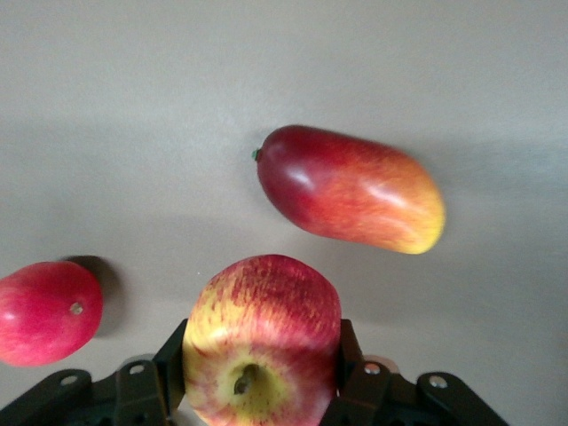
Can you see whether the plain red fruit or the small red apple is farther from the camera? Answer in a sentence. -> Between the plain red fruit and the small red apple, the more distant from the lens is the plain red fruit.
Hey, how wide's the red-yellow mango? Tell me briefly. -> The breadth of the red-yellow mango is about 6.1 cm.
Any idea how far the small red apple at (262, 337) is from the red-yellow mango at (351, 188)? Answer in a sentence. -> The actual distance between the small red apple and the red-yellow mango is close to 10.4 cm.
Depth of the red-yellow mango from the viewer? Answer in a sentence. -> The distance from the camera to the red-yellow mango is 19.2 cm.
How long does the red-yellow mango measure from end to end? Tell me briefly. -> Physically, the red-yellow mango is about 11.7 cm in length.
